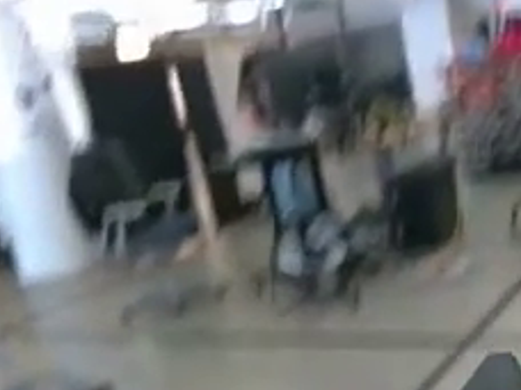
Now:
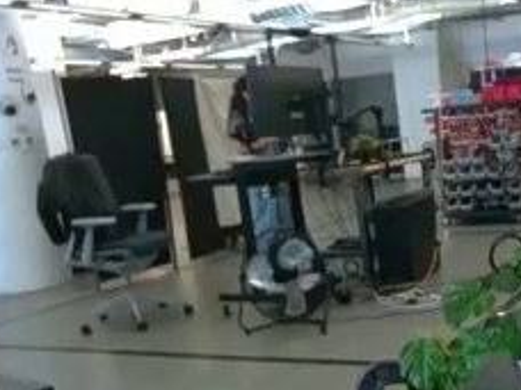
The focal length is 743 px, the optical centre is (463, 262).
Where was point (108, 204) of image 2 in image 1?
[136, 191]
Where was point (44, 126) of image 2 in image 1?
[62, 108]
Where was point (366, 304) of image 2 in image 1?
[395, 275]
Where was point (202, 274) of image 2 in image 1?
[231, 248]
